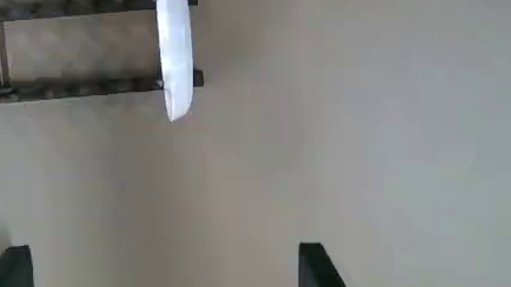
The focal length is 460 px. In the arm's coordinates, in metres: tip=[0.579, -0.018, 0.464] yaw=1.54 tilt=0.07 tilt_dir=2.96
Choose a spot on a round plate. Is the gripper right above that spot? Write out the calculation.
Round plate: pixel (173, 14)
Spot straight below the gripper: (186, 110)
Error right in the picture ~ -0.009 m
Error up in the picture ~ 0.110 m
Picture right, in the arm's axes = (cos(yaw), sin(yaw)) = (cos(1.54), sin(1.54)) = (0.031, 1.000)
Picture up, in the arm's axes = (-sin(yaw), cos(yaw)) = (-1.000, 0.031)
Move = error right * picture right + error up * picture up = -0.009 * (0.031, 1.000) + 0.110 * (-1.000, 0.031) = (-0.110, -0.006) m
Target = tip + move = (0.579, -0.018) + (-0.110, -0.006) = (0.469, -0.024) m
Length of the move = sqrt((-0.110)**2 + (-0.006)**2) = 0.110 m
Lined up (within 0.02 m)? 0.110 >= 0.02, so no
